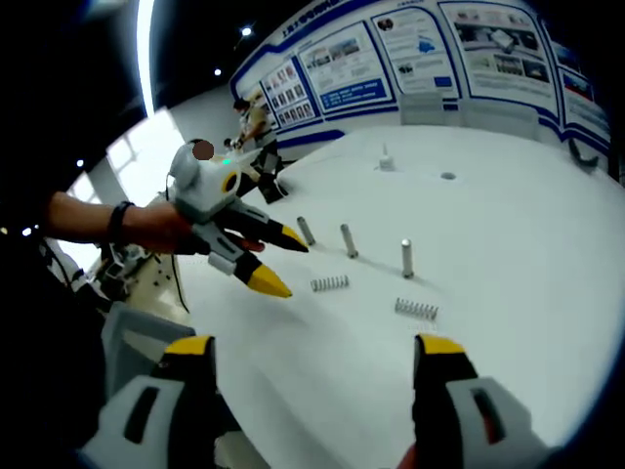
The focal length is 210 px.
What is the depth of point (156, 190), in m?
3.191
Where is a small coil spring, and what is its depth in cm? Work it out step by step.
Position in the image: (330, 282)
Opposite edges: (312, 286), (347, 280)
Apparent size = sqrt((347 - 312)^2 + (286 - 280)^2) = 36 px
Physical size ≈ 5.1 cm
Distance from the camera = focal length * physical size / apparent size = 210 * 5.1 / 36 = 29.8 cm
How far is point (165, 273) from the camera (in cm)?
232.4
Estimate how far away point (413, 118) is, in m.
1.485
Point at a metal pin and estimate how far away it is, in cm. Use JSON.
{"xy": [353, 253], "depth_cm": 30.9}
